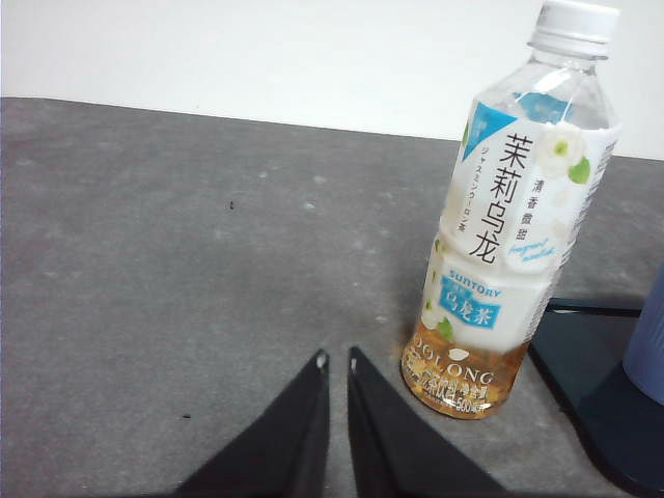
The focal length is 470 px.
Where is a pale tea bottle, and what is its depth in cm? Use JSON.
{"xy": [508, 219], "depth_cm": 19.8}
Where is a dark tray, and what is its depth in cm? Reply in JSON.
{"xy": [581, 383], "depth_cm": 30.6}
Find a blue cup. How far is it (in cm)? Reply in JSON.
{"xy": [647, 342], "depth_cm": 30.1}
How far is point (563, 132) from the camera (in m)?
0.177
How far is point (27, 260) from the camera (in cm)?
34.3
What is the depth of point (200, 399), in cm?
26.0
